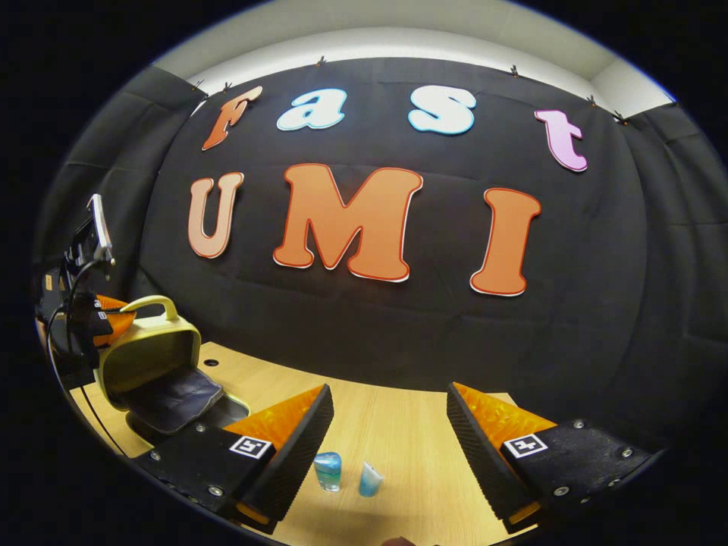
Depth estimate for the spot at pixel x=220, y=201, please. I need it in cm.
I'd estimate 64.0 cm.
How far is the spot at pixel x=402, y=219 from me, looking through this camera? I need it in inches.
It's about 21.7 in away.
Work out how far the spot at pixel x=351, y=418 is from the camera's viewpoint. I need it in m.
The depth is 0.504 m.
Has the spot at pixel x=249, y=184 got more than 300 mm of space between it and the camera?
Yes
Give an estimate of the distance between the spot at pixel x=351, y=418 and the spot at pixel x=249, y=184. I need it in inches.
About 29.7 in.
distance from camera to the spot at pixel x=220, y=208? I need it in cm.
Maybe 64.2 cm.
